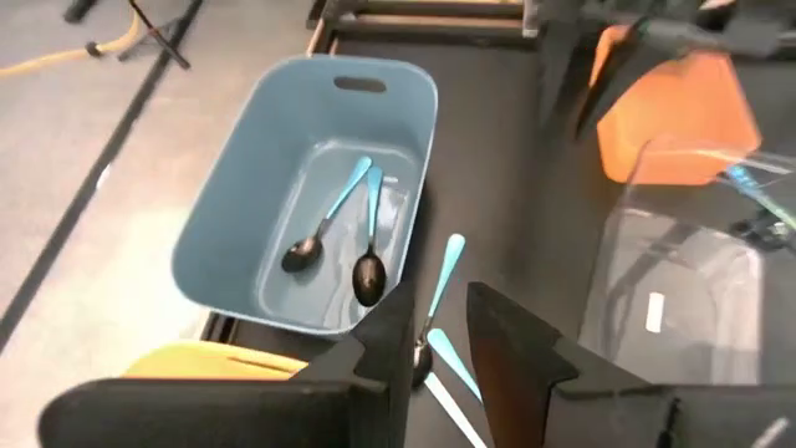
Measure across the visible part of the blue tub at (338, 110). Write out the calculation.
Actual size ≈ 29.2 cm
Opposite edges: (272, 325), (339, 57)
Size in pixels = √((339 - 272)² + (325 - 57)²) = 276 px
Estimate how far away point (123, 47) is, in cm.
194.0
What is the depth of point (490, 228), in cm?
44.8
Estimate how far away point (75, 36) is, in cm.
201.6
